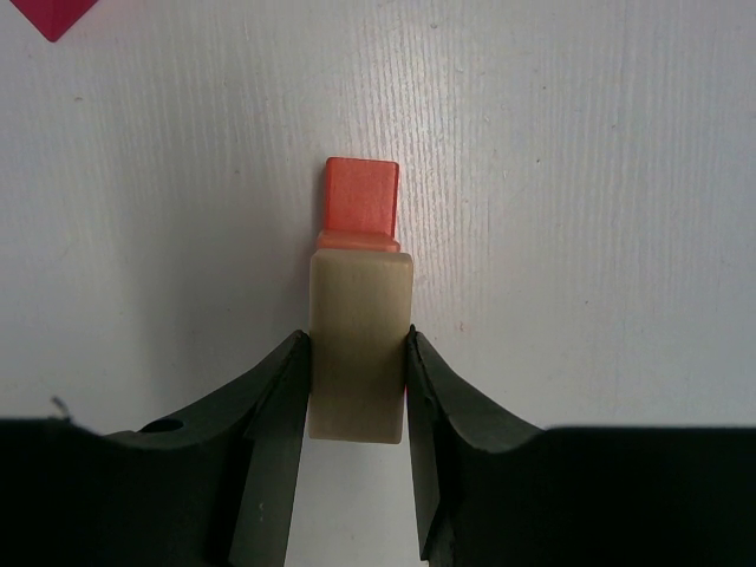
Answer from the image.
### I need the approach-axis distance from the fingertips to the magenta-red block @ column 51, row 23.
0.12 m

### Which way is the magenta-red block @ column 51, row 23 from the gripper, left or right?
left

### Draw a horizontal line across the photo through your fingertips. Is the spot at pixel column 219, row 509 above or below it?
below

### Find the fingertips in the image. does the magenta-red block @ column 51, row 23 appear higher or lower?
higher

